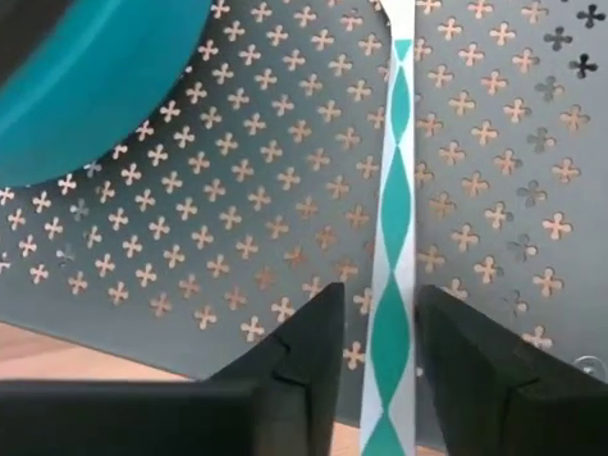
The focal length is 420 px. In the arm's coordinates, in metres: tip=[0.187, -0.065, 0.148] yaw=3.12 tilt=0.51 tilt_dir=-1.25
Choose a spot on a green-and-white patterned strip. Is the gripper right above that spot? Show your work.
Green-and-white patterned strip: pixel (392, 213)
Going straight down, the gripper lands at: (391, 297)
Gap right in the picture ~ 0.000 m
Gap up in the picture ~ 0.024 m
Picture right, in the arm's axes = (cos(yaw), sin(yaw)) = (cos(3.12), sin(3.12)) = (-1.000, 0.022)
Picture up, in the arm's axes = (-sin(yaw), cos(yaw)) = (-0.022, -1.000)
Move = gap right * picture right + gap up * picture up = 0.000 * (-1.000, 0.022) + 0.024 * (-0.022, -1.000) = (-0.001, -0.024) m
New position = tip + move = (0.187, -0.065) + (-0.001, -0.024) = (0.186, -0.089) m
Length of the move = sqrt((-0.001)**2 + (-0.024)**2) = 0.024 m
Lined up (within 0.02 m)? 0.024 >= 0.02, so no
